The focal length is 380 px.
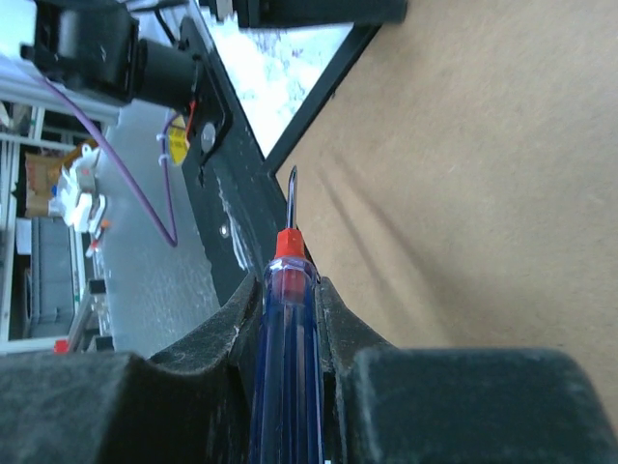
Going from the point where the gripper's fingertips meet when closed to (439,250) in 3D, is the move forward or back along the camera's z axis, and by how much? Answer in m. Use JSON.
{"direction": "forward", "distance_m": 0.029}

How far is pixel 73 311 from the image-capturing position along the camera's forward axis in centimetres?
183.3

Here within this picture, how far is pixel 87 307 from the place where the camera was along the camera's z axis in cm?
73.1

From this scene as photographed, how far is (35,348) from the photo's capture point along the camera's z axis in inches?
65.96

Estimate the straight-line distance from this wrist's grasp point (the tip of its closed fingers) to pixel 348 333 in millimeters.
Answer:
62

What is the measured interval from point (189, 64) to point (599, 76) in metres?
0.367

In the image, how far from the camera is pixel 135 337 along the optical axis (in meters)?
0.556

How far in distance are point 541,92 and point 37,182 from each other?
2.517 m

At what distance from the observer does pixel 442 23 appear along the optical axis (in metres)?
0.181

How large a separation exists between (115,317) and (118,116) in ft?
1.205

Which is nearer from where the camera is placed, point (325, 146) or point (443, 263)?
point (443, 263)

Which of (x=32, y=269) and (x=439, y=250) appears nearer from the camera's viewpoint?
(x=439, y=250)

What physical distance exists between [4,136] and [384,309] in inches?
105.81

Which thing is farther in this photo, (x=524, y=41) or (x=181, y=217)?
(x=181, y=217)

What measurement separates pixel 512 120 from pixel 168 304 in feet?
1.376

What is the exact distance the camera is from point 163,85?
1.253 ft

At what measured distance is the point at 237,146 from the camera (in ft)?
1.160

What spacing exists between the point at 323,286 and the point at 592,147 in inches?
4.24

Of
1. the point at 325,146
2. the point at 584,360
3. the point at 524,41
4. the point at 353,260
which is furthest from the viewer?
the point at 325,146

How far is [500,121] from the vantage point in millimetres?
159

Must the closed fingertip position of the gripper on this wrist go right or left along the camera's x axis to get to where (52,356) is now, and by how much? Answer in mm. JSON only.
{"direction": "left", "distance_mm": 18}

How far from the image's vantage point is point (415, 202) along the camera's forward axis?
189 mm

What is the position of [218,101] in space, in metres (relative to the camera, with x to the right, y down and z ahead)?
(-0.091, -0.130, 0.369)

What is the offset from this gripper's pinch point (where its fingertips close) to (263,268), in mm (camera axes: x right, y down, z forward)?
(-34, 7, 156)

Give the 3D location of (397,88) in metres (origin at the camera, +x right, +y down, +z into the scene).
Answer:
(0.046, -0.078, 0.201)

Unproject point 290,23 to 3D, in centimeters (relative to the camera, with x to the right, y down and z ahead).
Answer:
(-1.1, -10.3, 18.4)

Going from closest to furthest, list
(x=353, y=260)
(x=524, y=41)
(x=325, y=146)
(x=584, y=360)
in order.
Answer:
(x=584, y=360) → (x=524, y=41) → (x=353, y=260) → (x=325, y=146)
